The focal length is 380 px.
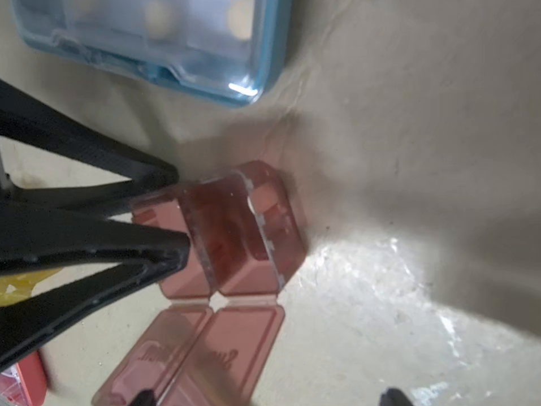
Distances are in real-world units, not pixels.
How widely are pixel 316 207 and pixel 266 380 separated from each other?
8.0 cm

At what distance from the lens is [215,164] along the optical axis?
0.143 meters

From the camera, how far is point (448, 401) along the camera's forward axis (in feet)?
0.406

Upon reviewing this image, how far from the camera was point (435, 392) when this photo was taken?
125 mm

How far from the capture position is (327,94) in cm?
11.3

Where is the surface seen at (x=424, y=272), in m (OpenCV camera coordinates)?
(0.046, 0.019, 0.115)

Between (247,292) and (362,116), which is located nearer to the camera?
(362,116)

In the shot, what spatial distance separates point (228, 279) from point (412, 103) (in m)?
0.081

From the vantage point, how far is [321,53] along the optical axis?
0.110 m

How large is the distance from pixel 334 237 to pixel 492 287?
0.047 m

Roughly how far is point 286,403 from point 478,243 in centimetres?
10.3

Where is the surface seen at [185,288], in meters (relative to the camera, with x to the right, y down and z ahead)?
(-0.031, 0.029, 0.139)

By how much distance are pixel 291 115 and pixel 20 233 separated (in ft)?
0.268

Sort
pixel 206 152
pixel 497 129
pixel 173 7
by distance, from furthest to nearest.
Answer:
pixel 206 152, pixel 173 7, pixel 497 129

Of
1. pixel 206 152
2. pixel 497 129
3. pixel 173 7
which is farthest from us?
pixel 206 152

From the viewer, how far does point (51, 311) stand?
12.7cm

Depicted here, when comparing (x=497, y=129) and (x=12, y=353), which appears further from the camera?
(x=12, y=353)

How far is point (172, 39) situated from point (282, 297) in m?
0.093

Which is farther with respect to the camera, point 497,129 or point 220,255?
point 220,255

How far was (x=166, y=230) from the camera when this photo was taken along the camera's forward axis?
5.01 inches

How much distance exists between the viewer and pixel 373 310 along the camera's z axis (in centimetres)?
12.8

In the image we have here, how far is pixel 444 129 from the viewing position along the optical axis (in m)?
0.100

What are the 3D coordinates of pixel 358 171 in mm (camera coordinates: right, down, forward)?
(27, -9, 116)
